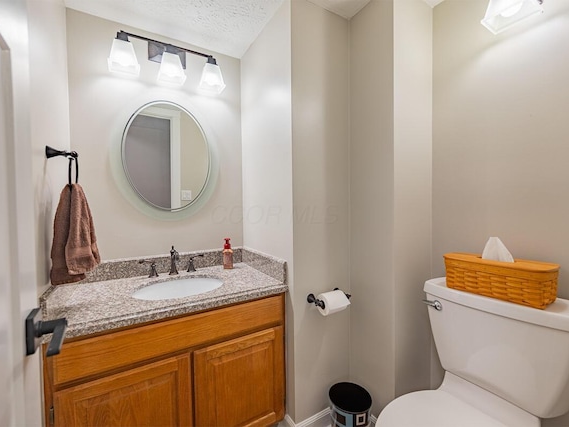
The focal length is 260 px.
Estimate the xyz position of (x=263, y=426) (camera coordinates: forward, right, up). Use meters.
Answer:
(1.30, -0.11, -1.07)

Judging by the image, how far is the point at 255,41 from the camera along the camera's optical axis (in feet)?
5.34

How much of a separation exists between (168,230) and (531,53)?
1983 mm

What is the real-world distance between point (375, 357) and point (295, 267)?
642 millimetres

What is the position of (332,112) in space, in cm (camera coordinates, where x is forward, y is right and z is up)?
(146, 26, 56)

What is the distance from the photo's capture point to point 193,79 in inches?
65.5

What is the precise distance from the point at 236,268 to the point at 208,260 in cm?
20

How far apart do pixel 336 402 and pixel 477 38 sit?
1.96 meters

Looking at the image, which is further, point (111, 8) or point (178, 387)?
point (111, 8)

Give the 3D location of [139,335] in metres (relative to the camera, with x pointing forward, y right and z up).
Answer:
(0.99, -0.57, -0.48)

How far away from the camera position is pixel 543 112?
1.11 meters

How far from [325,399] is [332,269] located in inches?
28.6

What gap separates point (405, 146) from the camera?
4.37 ft

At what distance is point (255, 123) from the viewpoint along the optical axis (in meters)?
1.66

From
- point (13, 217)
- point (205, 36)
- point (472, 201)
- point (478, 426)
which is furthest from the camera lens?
point (205, 36)

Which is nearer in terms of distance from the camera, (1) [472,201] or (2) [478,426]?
(2) [478,426]

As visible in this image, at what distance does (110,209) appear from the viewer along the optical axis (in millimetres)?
1444

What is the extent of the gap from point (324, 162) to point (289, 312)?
822 mm

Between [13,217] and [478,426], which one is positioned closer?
[13,217]

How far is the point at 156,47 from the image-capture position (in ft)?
4.98

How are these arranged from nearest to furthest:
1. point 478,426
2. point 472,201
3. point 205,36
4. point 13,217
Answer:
point 13,217, point 478,426, point 472,201, point 205,36

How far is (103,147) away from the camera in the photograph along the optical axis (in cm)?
142

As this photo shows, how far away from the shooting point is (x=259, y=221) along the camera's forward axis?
1.65m
